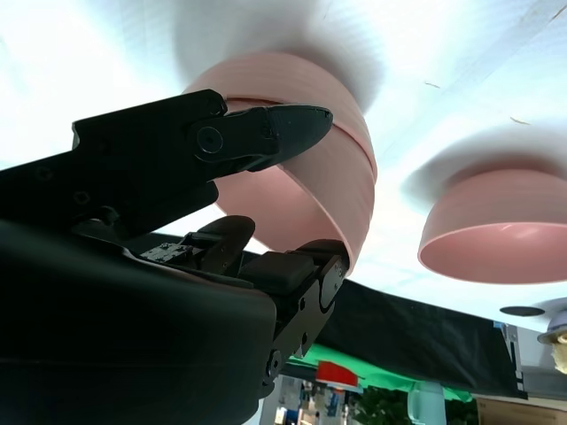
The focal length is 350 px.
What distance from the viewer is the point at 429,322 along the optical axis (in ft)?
2.61

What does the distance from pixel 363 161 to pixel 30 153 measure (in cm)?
36.8

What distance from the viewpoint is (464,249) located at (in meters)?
0.29

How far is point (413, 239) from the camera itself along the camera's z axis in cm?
38.0

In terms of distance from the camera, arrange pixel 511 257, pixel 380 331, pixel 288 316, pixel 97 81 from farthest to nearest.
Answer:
pixel 380 331 > pixel 511 257 > pixel 97 81 > pixel 288 316

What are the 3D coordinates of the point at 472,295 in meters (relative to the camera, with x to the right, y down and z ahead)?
(0.272, 0.118, 0.505)

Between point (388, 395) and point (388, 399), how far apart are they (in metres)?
0.04

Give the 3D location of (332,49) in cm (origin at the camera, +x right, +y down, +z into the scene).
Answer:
(2.5, -8.9, 18.6)

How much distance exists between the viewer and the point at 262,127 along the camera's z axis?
0.352 feet

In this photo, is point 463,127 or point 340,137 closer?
point 340,137

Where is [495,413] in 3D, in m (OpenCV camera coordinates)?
(0.982, 0.931, 1.617)

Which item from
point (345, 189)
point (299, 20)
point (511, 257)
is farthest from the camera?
point (511, 257)

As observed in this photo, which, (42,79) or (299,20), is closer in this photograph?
(299,20)

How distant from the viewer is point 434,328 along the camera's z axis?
0.79m

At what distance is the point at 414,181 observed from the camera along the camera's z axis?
282 millimetres

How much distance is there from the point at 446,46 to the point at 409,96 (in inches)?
1.45

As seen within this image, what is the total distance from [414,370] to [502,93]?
2.383 ft

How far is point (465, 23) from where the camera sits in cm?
16.1

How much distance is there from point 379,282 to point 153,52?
0.44 meters

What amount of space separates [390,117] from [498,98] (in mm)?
60

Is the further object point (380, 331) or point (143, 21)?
point (380, 331)

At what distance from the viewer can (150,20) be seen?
19.1 centimetres

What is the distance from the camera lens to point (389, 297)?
2.614 feet
